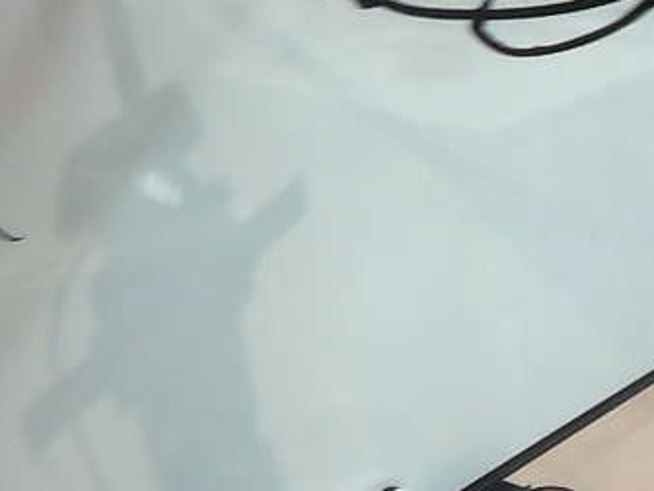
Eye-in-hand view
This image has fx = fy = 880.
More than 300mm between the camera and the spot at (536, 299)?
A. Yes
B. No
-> A
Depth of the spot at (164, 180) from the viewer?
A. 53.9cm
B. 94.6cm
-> A
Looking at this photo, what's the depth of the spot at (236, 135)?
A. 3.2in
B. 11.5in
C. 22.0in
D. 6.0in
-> C
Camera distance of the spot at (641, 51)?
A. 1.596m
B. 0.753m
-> B
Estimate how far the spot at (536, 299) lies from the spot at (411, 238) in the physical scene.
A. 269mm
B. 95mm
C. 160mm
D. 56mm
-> C
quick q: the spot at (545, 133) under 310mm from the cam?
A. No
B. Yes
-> A
